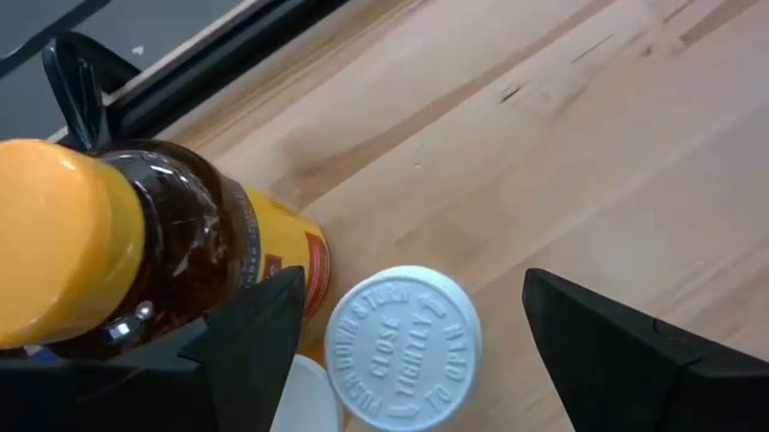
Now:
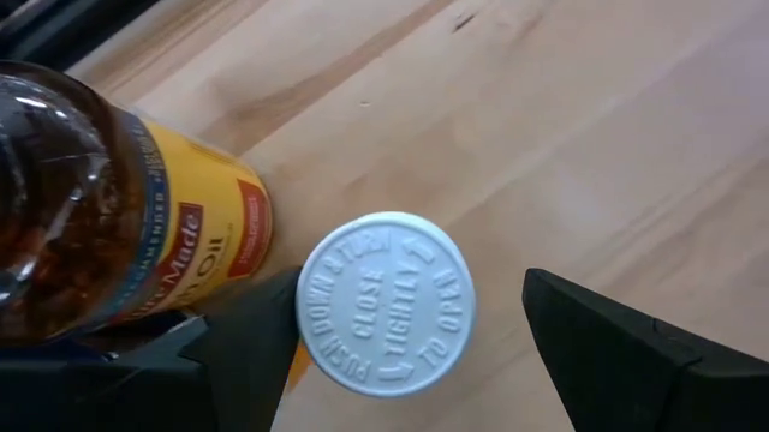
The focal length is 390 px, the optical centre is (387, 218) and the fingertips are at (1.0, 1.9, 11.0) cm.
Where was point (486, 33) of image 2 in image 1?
[530, 104]
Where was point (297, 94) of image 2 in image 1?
[358, 153]
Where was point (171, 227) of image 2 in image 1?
[259, 275]
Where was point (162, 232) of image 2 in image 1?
[253, 280]
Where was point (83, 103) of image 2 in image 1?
[199, 170]
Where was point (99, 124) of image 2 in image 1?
[209, 185]
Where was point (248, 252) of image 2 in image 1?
[309, 297]
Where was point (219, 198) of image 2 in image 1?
[293, 250]
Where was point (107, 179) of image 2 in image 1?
[217, 231]
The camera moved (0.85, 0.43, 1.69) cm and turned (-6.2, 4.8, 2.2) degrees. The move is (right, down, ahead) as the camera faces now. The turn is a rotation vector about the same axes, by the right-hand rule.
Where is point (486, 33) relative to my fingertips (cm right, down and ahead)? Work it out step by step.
Match in image 1: (530, 104)
Lens distortion: small
Without the rotation = (530, 104) rotated by (6.2, -4.8, -2.2) degrees = (493, 55)
Parallax in y = 55 - 33 = 22 px
Pixels from centre = 55 - 218 = -163 px
Depth = (focal length × move down - pixels from centre × move ahead) / parallax = (390 × 0.43 - (-163) × 1.69) / 22 = (167.7 - (-275.47)) / 22 = 443.17 / 22 = 20.1 cm
Right of the camera ≈ 5.1 cm
Down from the camera ≈ -9.7 cm
From the fingertips = (right, down, depth) - fingertips = (5.1, -9.7, 20.1) - (1.0, 1.9, 11.0) = (4.1, -11.6, 9.1) cm
Between the fingers? no
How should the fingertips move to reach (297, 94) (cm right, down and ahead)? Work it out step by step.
Match in image 1: (358, 153)
Lens distortion: small
Without the rotation = (358, 153) rotated by (6.2, -4.8, -2.2) degrees = (320, 110)
Parallax in x = 320 - 297 = 23 px
Pixels from centre = 320 - 387 = -67 px
Depth = (focal length × move right - pixels from centre × move ahead) / parallax = (390 × 0.85 - (-67) × 1.69) / 23 = (331.5 - (-113.23)) / 23 = 444.73 / 23 = 19.3 cm
Right of the camera = (x - centre x) × depth / focal length = (297 - 387) × 19.3 / 390 = -4.5 cm
Down from the camera = (y - centre y) × depth / focal length = (94 - 218) × 19.3 / 390 = -6.1 cm
From the fingertips = (right, down, depth) - fingertips = (-4.5, -6.1, 19.3) - (1.0, 1.9, 11.0) = (-5.5, -8.0, 8.3) cm
Between the fingers? no
